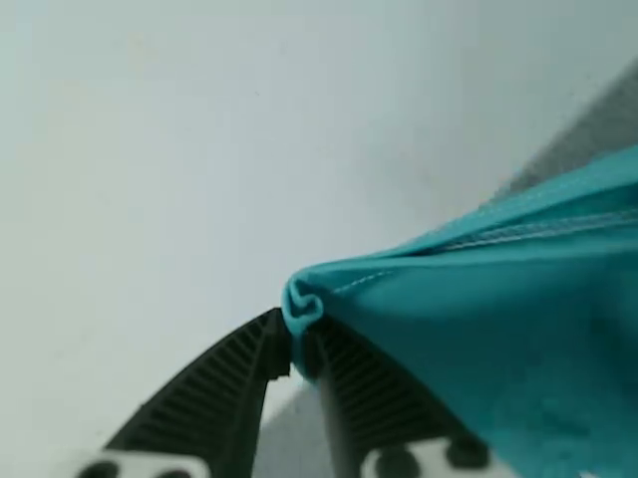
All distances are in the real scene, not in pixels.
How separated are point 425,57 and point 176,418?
264mm

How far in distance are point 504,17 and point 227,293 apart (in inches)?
10.25

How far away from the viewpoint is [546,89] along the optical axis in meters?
0.32

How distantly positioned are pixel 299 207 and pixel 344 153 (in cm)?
4.8

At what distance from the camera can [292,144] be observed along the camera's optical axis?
28.6 centimetres

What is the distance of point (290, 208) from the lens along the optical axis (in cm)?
30.9

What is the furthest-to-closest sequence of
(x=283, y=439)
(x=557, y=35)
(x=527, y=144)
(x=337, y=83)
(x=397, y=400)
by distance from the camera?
(x=283, y=439), (x=527, y=144), (x=557, y=35), (x=337, y=83), (x=397, y=400)

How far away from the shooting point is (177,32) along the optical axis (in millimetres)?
259

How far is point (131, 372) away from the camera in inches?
13.11

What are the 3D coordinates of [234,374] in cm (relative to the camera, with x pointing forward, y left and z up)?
(10.1, 1.8, -3.0)

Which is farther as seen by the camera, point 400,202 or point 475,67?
point 400,202

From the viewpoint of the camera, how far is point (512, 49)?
0.30 meters

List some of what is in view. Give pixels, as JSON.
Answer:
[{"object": "bunched teal shirt", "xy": [479, 299]}]

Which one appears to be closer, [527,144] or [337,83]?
[337,83]

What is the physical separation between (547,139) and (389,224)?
5.21 inches

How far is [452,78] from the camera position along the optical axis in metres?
0.29

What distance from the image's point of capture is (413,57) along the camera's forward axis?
28.0 centimetres

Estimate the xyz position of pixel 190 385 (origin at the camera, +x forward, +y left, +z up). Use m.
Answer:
(0.096, 0.027, -0.031)
